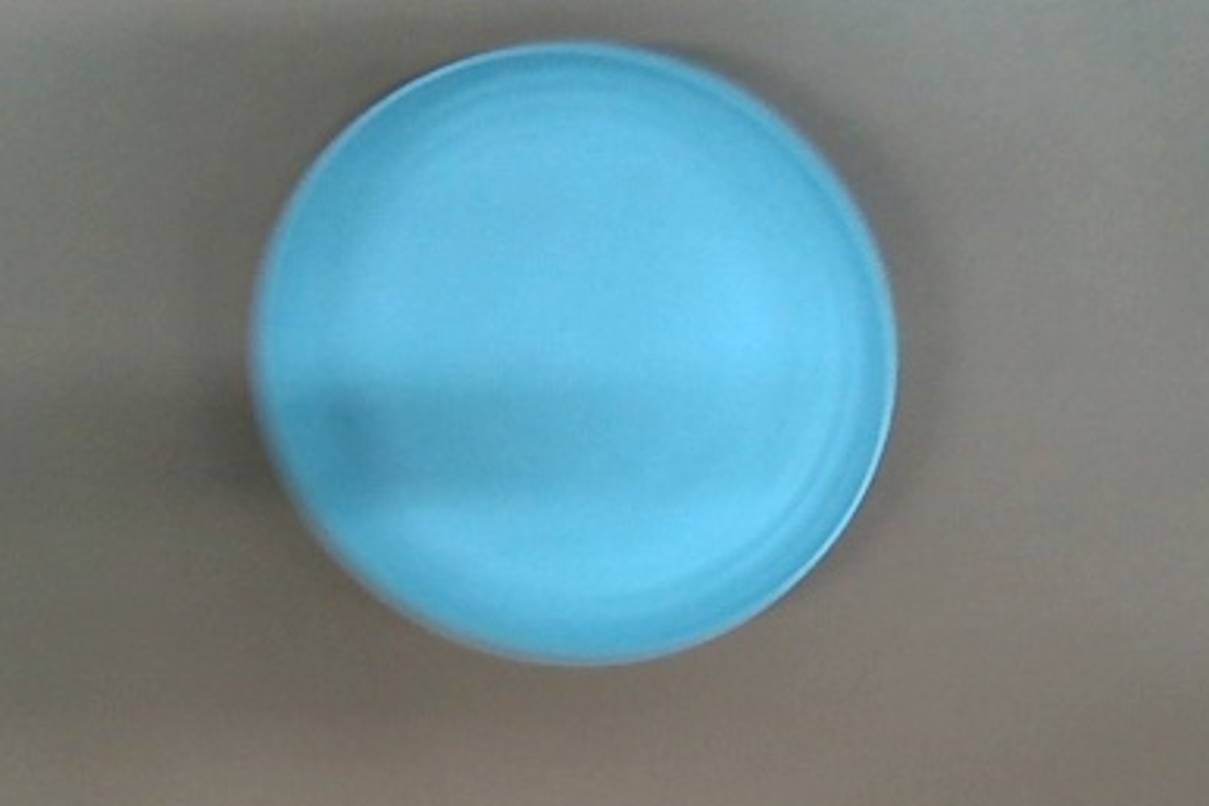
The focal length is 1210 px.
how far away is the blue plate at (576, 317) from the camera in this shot Estimated at 0.387 m.
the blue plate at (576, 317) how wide 0.204 m wide.
